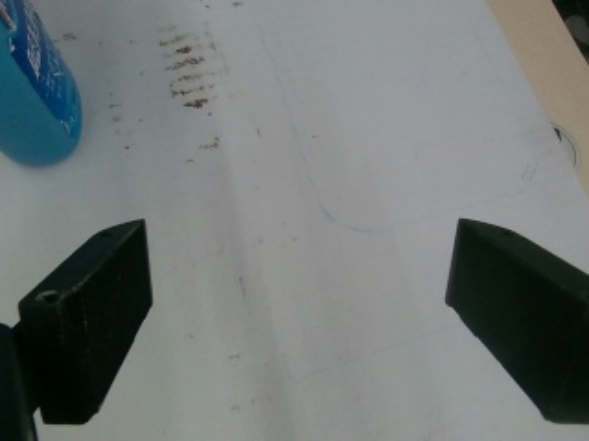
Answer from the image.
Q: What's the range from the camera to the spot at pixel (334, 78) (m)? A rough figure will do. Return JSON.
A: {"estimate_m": 0.30}
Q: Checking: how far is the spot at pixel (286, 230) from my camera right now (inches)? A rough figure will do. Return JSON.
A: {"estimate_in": 10}
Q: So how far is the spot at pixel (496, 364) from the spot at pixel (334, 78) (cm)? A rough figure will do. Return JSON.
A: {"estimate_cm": 22}
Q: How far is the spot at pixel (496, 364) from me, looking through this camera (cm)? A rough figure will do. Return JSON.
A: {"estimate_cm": 26}
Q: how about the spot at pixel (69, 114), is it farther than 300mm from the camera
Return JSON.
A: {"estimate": false}
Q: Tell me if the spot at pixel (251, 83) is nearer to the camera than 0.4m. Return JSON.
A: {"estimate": true}
